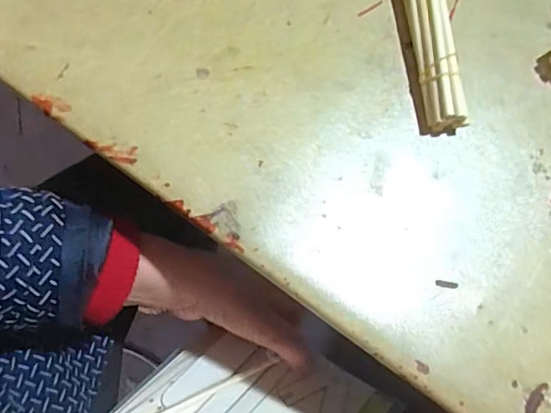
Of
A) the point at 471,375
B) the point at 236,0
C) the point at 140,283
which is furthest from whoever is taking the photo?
the point at 140,283

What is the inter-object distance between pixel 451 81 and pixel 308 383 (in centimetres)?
22.2

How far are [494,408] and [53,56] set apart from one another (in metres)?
0.286

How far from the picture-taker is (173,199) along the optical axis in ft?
0.880

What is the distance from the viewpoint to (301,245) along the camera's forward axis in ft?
0.889

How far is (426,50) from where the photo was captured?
11.37 inches

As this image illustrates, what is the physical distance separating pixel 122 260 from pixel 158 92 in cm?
10.5

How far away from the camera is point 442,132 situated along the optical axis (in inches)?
11.52

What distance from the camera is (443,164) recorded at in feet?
0.947

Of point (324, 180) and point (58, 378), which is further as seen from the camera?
point (58, 378)

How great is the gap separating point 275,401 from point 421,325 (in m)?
0.143

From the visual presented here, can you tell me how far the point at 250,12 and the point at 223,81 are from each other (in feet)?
0.146

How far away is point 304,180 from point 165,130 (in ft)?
0.254

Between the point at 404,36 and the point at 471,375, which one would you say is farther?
the point at 404,36

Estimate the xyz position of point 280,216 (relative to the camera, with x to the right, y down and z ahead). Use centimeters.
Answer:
(0.2, 0.5, 27.3)

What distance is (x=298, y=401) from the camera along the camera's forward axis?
0.366 metres

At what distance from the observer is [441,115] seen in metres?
0.280

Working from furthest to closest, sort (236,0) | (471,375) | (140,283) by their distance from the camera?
(140,283), (236,0), (471,375)

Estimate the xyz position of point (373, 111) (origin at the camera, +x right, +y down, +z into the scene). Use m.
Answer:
(0.051, -0.050, 0.291)

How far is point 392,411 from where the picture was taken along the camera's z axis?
364 millimetres

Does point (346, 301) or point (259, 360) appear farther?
point (259, 360)

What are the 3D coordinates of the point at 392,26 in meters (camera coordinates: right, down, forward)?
(0.064, -0.100, 0.306)

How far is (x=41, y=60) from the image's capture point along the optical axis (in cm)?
27.6
